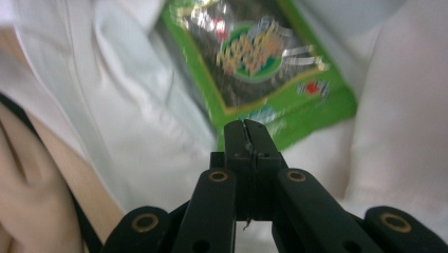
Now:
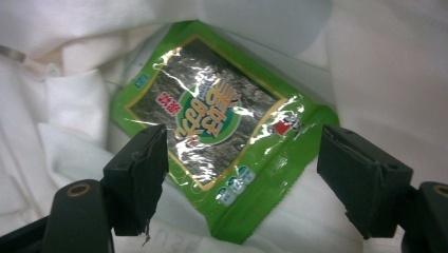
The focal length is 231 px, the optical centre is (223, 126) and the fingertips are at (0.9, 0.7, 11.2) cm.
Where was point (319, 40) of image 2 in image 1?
[373, 31]
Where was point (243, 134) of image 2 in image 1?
[275, 83]
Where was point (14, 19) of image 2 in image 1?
out of view
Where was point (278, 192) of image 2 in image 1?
[284, 142]
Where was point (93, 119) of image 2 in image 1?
[147, 9]
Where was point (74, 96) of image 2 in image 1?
out of view
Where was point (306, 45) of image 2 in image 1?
[360, 32]
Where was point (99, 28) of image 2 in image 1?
out of view
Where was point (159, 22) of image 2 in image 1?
out of view
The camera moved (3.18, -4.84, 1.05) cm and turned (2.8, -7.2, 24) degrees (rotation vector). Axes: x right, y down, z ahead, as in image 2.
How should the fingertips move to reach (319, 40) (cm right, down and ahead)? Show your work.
Same point in image 1: (373, 31)
Lens distortion: small
Corrected for the turn = (373, 31) rotated by (-2.8, 7.2, -24) degrees = (358, -25)
Parallax in y = -25 - 40 = -65 px
Pixels from centre = -25 - 126 = -151 px
Depth = (focal length * move down - pixels from centre * move ahead) / parallax = (231 * (-4.84) - (-151) * 1.05) / (-65) = (-1118.04 - (-158.55)) / (-65) = -959.49 / (-65) = 14.8 cm
Right of the camera = (x - centre x) * depth / focal length = (319 - 223) * 14.8 / 231 = 6.2 cm
Down from the camera = (y - centre y) * depth / focal length = (40 - 126) * 14.8 / 231 = -5.5 cm
Offset = (right, down, depth) - fingertips = (6.2, -5.5, 14.8) - (0.9, 0.7, 11.2) = (5.3, -6.2, 3.6) cm
Would closing now pinch that exact spot? no
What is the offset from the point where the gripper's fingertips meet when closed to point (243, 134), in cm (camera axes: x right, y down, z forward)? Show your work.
Same point in image 1: (275, 83)
Lens distortion: small
Corrected for the turn = (275, 83) rotated by (-2.8, 7.2, -24) degrees = (284, 69)
Parallax in y = 69 - 134 = -65 px
Pixels from centre = 69 - 126 = -57 px
Depth = (focal length * move down - pixels from centre * move ahead) / parallax = (231 * (-4.84) - (-57) * 1.05) / (-65) = (-1118.04 - (-59.85)) / (-65) = -1058.19 / (-65) = 16.3 cm
Right of the camera = (x - centre x) * depth / focal length = (243 - 223) * 16.3 / 231 = 1.4 cm
Down from the camera = (y - centre y) * depth / focal length = (134 - 126) * 16.3 / 231 = 0.6 cm
Offset = (right, down, depth) - fingertips = (1.4, 0.6, 16.3) - (0.9, 0.7, 11.2) = (0.5, -0.1, 5.1) cm
Would closing now pinch that exact spot? no
